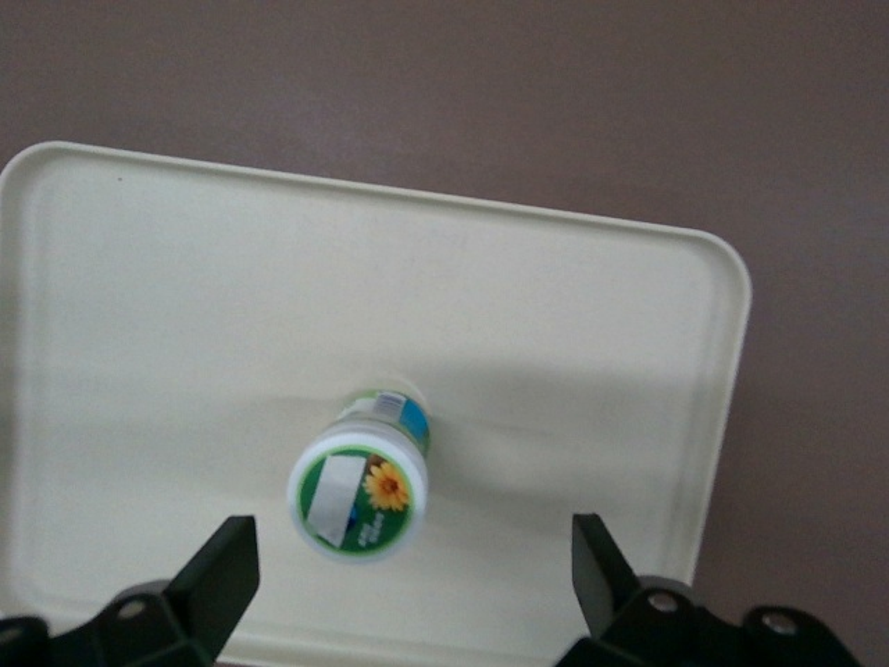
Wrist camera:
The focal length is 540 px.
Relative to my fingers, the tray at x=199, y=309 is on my left.
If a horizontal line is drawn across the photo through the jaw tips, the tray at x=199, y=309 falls above it.
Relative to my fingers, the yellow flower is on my left.
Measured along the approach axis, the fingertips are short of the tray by 13.6 cm.
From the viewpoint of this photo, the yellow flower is 20.7 cm away.
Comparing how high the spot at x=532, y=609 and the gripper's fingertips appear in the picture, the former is lower.
